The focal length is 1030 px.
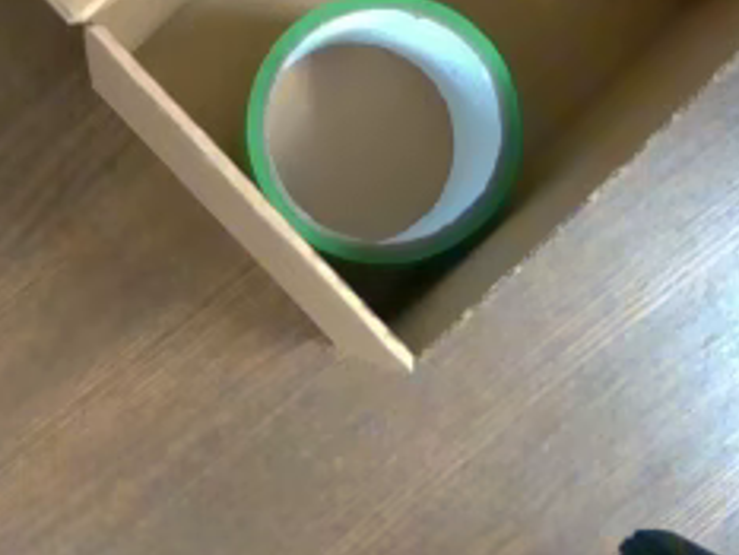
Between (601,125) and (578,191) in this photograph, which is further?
(601,125)

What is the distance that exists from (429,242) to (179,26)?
0.123m

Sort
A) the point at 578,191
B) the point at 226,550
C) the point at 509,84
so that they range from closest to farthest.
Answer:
the point at 578,191, the point at 509,84, the point at 226,550

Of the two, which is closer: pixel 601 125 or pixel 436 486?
pixel 601 125

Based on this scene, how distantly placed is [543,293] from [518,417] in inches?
1.85

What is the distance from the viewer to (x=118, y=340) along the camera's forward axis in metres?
0.376

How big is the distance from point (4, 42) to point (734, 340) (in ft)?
0.967

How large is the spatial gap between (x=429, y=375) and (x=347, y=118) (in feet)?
0.330

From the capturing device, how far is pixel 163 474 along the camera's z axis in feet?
1.248

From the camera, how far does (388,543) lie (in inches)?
15.70

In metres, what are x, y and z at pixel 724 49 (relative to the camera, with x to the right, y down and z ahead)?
(0.104, -0.069, 0.340)

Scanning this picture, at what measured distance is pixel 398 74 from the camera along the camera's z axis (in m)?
0.398

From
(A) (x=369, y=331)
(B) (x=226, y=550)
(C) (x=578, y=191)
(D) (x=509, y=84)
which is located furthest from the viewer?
(B) (x=226, y=550)

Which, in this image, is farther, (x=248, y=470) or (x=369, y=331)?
(x=248, y=470)

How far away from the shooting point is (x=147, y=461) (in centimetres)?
37.9

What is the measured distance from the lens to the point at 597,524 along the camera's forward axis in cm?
41.5

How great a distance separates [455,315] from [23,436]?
0.549 ft

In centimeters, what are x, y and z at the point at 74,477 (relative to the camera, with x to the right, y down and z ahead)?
(-10.9, 7.5, 37.3)

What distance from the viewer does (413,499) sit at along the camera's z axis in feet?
1.314

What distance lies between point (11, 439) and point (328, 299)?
14.1 centimetres

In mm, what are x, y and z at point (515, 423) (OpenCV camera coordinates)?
(51, 54, 409)

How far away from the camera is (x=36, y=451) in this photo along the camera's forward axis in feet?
1.213

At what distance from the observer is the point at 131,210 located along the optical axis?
1.235 feet
